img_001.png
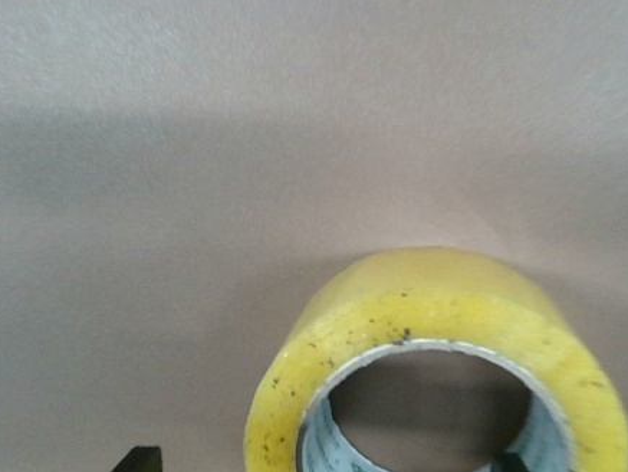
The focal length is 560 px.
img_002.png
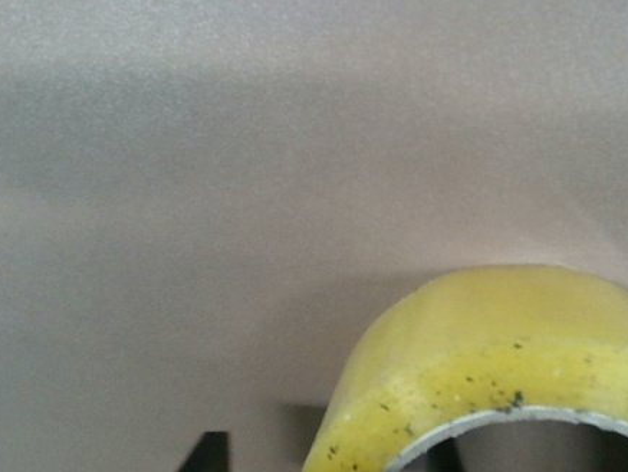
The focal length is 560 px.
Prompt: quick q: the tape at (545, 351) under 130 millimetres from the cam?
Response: Yes.

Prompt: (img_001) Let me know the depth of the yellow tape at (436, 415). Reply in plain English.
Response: The yellow tape at (436, 415) sits about 202 millimetres away.

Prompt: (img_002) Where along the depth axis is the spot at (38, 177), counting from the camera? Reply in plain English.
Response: Around 171 millimetres.

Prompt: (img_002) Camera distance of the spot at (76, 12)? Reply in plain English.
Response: 156 millimetres.

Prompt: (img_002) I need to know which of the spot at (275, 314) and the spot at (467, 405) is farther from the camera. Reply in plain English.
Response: The spot at (275, 314).

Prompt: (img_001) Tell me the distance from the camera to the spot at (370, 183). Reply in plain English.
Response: The camera is 189 millimetres from the spot at (370, 183).

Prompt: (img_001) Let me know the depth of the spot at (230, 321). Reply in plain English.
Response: It's roughly 208 millimetres from the lens.

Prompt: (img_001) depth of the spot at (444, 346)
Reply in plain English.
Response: I'd estimate 147 millimetres.

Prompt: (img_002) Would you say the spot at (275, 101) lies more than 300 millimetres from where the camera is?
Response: No.

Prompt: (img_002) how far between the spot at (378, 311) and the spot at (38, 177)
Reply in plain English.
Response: My estimate is 107 millimetres.

